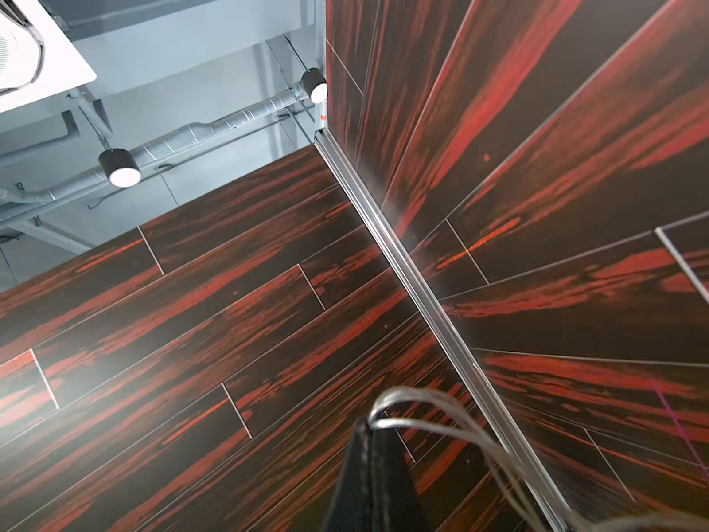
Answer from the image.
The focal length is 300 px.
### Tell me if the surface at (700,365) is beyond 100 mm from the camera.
Yes.

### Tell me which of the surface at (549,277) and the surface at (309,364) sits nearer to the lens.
The surface at (549,277).

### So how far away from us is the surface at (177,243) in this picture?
635 mm.

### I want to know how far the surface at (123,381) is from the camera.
566 mm.

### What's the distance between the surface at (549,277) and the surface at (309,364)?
461 mm.

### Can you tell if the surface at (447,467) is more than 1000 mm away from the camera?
No.

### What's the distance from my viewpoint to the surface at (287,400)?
598 mm.

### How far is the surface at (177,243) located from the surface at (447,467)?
707 mm.

